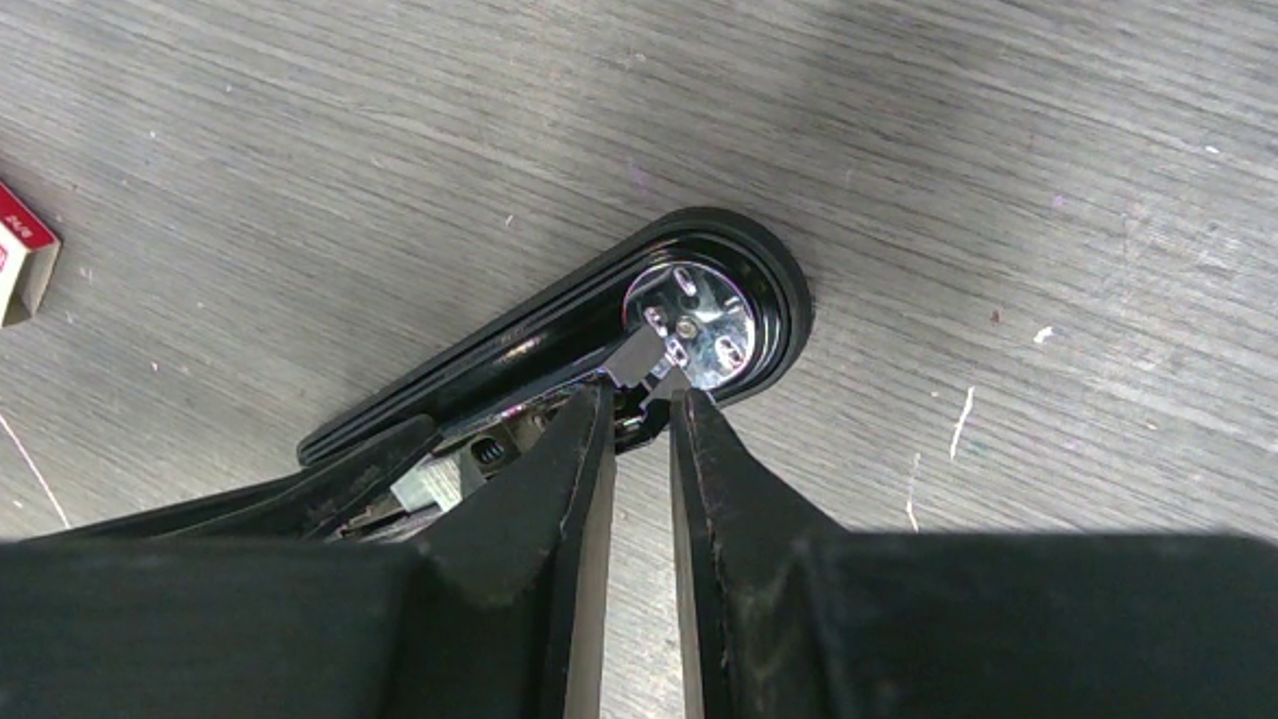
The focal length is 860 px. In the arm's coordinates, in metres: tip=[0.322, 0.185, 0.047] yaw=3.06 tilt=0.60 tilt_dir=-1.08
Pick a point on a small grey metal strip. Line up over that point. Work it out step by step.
Small grey metal strip: at (633, 358)
Where the gripper would land: (674, 365)
Offset right in the picture: about -0.006 m
Offset up in the picture: about 0.003 m
Picture right, in the arm's axes = (cos(yaw), sin(yaw)) = (cos(3.06), sin(3.06)) = (-0.997, 0.082)
Picture up, in the arm's axes = (-sin(yaw), cos(yaw)) = (-0.082, -0.997)
Move = offset right * picture right + offset up * picture up = -0.006 * (-0.997, 0.082) + 0.003 * (-0.082, -0.997) = (0.006, -0.003) m
Goal = tip + move = (0.322, 0.185) + (0.006, -0.003) = (0.328, 0.182) m
Length of the move = sqrt(0.006^2 + (-0.003)^2) = 0.007 m
Lined up before the move (within 0.02 m)? 0.007 < 0.02, so yes
